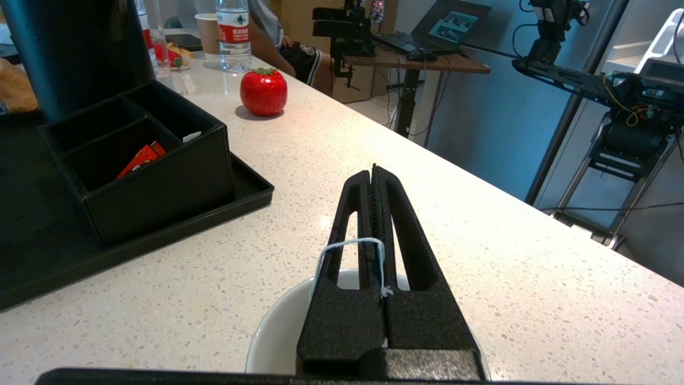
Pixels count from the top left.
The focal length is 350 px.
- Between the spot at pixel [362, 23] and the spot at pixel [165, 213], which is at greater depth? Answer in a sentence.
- As for the spot at pixel [362, 23] and the spot at pixel [165, 213], the farther away is the spot at pixel [362, 23].
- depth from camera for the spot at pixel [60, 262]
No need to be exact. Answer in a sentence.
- The range from the camera to the spot at pixel [60, 262] is 27 cm.
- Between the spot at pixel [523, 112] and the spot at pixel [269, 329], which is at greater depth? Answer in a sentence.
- Between the spot at pixel [523, 112] and the spot at pixel [269, 329], the greater distance from the camera belongs to the spot at pixel [523, 112].
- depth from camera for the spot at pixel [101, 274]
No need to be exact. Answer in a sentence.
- Judging by eye, the spot at pixel [101, 274] is 27 cm from the camera.
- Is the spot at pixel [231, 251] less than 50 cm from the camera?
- yes
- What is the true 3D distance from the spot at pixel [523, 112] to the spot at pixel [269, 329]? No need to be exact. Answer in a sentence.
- The actual distance between the spot at pixel [523, 112] and the spot at pixel [269, 329] is close to 148 cm.
